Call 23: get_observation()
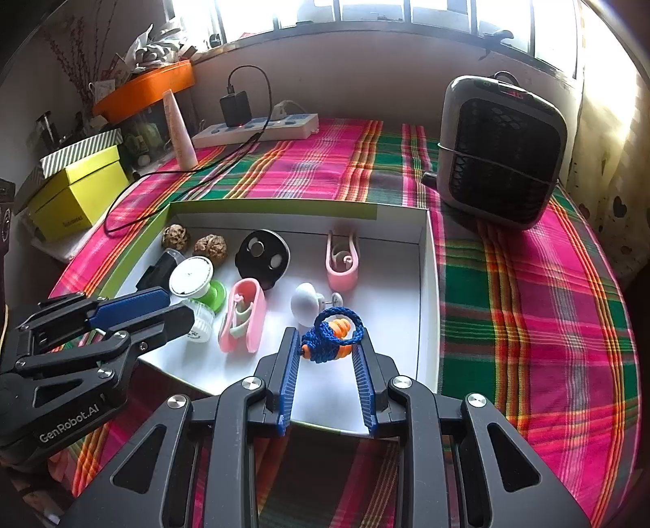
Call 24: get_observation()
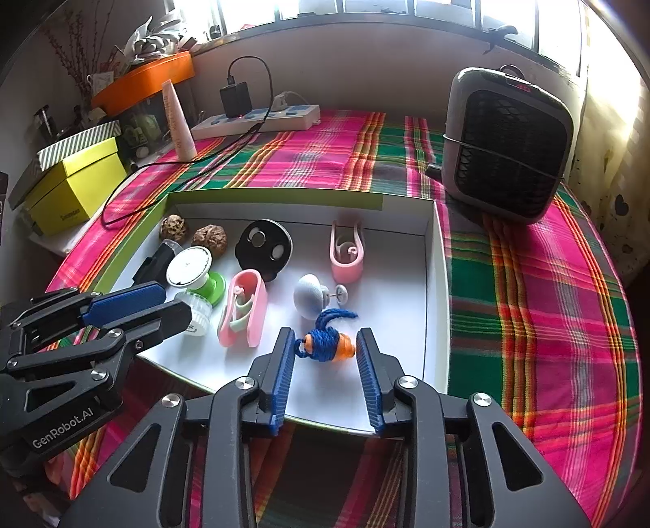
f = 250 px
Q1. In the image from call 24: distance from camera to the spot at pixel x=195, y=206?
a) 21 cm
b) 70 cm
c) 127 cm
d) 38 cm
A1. a

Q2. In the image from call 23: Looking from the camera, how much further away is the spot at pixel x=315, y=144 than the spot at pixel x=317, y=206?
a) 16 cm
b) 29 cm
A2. a

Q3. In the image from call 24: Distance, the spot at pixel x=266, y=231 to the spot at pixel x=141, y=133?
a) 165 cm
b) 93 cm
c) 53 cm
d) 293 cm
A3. c

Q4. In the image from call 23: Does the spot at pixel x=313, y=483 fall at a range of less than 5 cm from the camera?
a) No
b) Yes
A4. a

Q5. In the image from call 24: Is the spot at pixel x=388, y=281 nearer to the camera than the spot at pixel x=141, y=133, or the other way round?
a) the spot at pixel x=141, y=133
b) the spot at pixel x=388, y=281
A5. b

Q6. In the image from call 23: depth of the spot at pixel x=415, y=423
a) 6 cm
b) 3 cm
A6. a

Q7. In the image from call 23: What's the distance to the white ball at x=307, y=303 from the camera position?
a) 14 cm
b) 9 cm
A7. a

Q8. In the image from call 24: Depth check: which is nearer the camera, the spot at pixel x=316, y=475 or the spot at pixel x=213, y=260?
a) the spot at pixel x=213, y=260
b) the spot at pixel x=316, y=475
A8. b

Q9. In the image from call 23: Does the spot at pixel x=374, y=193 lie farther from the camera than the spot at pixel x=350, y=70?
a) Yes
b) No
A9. b

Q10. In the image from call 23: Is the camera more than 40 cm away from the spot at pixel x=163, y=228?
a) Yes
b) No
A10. b

